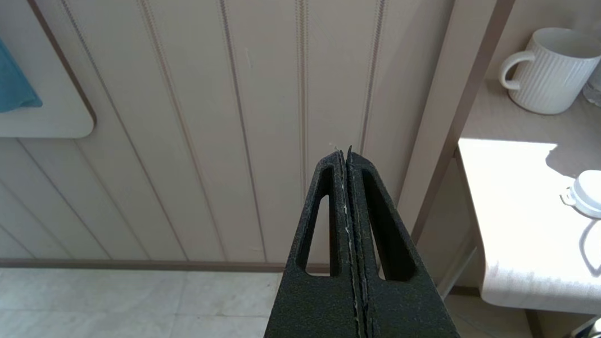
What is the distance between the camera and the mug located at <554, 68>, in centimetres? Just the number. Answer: 47.9
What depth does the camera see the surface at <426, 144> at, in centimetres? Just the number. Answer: 59.4
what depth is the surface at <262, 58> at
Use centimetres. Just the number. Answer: 62.3
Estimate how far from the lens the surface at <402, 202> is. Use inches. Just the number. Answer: 30.8
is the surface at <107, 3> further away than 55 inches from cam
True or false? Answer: False
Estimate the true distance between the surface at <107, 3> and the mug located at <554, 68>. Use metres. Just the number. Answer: 0.652
